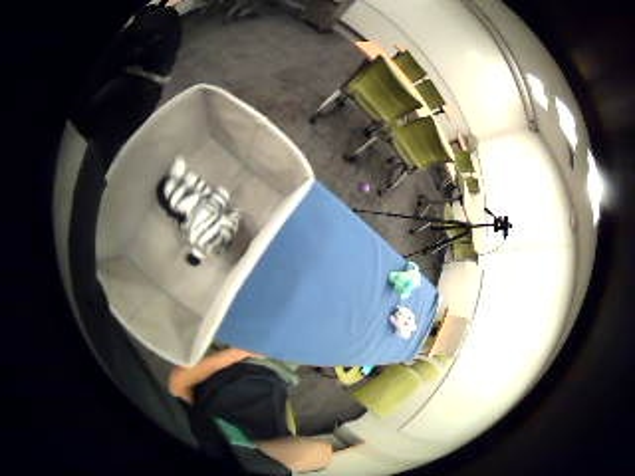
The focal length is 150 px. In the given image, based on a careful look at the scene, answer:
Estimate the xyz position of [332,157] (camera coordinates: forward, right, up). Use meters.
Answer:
(1.212, 0.085, 0.617)

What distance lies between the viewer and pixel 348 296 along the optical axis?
0.400m

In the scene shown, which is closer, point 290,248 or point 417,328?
point 290,248

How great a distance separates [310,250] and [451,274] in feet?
10.612

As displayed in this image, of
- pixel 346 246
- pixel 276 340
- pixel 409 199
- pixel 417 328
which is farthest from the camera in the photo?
pixel 409 199

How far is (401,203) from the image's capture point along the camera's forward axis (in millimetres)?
1652

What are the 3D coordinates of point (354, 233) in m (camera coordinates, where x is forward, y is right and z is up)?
(0.420, 0.090, -0.011)

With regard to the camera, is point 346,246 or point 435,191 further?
point 435,191

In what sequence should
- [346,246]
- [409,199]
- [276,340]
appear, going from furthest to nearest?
[409,199] > [346,246] > [276,340]

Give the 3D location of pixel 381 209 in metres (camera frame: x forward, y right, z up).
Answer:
(1.469, 0.610, 0.205)

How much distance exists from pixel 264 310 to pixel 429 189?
8.809 feet

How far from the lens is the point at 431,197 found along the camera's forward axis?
2045 millimetres

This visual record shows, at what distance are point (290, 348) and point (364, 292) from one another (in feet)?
0.864

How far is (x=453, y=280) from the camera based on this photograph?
2.138 m

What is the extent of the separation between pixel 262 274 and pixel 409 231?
1.862m

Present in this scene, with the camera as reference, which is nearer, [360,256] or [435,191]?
[360,256]

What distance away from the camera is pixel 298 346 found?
31.7cm

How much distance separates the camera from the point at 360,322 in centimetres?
42.0

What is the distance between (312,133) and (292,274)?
3.997ft

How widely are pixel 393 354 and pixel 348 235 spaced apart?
639 mm

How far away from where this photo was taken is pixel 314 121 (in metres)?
1.102

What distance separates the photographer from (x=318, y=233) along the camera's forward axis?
0.363m

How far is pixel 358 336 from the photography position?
0.415 meters
